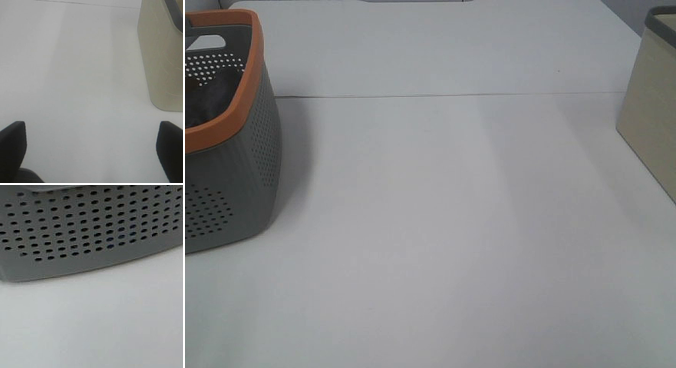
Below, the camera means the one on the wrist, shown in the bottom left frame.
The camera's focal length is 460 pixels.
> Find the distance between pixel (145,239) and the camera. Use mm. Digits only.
408
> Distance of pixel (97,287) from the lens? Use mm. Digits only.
426
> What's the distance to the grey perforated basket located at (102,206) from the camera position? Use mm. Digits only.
357
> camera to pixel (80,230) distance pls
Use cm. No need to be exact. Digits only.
38
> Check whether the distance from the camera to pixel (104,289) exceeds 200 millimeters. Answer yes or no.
yes
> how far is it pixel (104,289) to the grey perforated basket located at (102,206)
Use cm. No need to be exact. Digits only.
9
